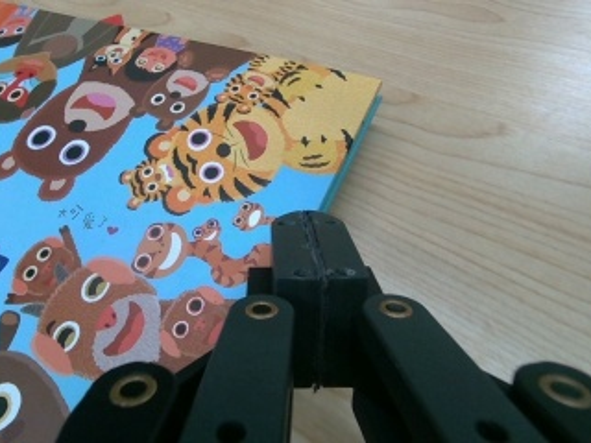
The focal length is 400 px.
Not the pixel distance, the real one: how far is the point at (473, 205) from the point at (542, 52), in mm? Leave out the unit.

80

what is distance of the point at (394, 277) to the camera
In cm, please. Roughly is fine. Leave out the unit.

13

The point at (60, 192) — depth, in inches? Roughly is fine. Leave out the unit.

5

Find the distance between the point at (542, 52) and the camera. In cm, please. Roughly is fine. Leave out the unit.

17

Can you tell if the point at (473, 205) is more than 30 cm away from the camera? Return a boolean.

false

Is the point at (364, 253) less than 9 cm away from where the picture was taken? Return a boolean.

false

